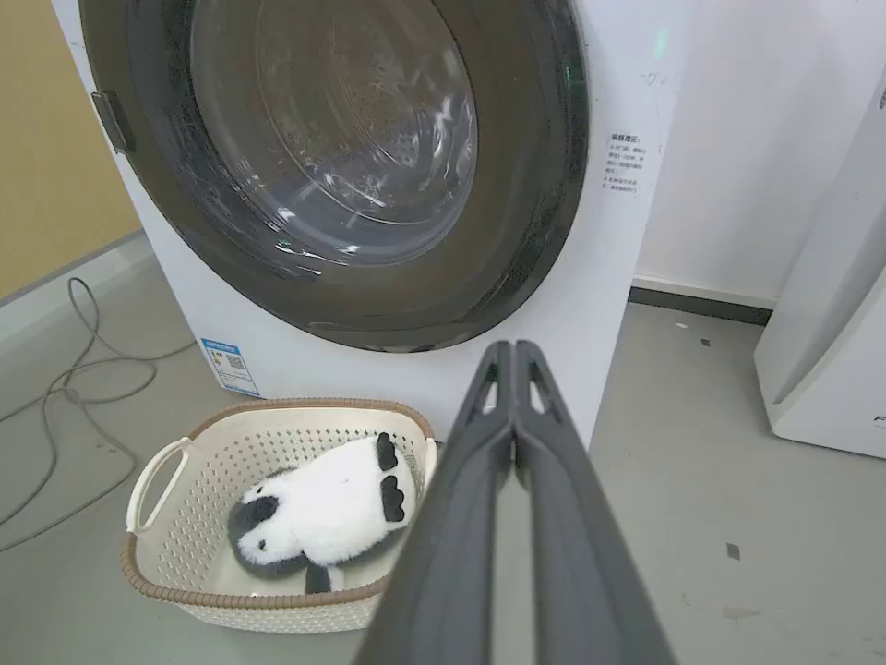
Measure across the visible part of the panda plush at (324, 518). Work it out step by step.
True size ≈ 12.5 cm
Opposite edges: (302, 464), (343, 564)
Apparent size = √((343 − 302)² + (564 − 464)²) = 108 px
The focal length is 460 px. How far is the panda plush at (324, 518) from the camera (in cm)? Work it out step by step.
Distance from the camera = focal length × true size ÷ apparent size = 460 × 12.5 ÷ 108 = 53.2 cm
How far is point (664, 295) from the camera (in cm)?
101.6
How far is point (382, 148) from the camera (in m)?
0.48
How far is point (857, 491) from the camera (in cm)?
68.0
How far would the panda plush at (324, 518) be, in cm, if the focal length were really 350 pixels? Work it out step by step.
Distance from the camera = focal length × true size ÷ apparent size = 350 × 12.5 ÷ 108 = 40.5 cm
